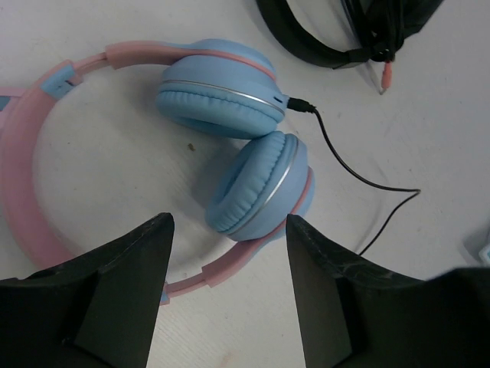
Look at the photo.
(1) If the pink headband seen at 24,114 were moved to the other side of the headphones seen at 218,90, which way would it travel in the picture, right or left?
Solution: right
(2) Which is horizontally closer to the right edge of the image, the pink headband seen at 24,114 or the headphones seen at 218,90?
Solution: the headphones
